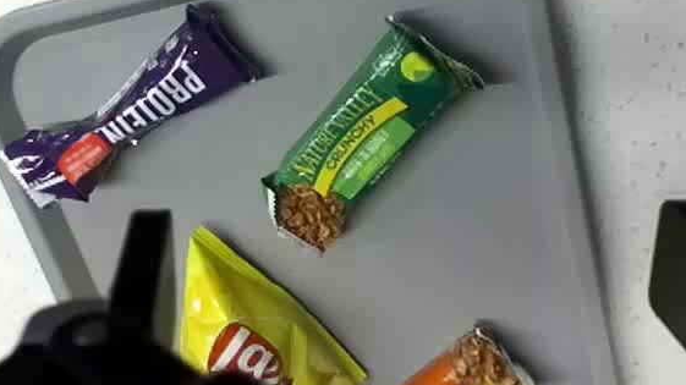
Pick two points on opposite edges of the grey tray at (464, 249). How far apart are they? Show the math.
Actual size ≈ 30.1 cm
Edges: (39, 256), (574, 156)
Apparent size = √((574 − 39)² + (256 − 156)²) = 544 px
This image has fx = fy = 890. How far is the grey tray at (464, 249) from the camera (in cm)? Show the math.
Depth = focal length × actual size ÷ apparent size = 890 × 30.1 ÷ 544 = 49.2 cm
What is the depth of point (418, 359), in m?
0.506
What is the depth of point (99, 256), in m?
0.535
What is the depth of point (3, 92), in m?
0.492
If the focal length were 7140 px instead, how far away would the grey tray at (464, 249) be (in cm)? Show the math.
Depth = focal length × actual size ÷ apparent size = 7140 × 30.1 ÷ 544 = 395.1 cm
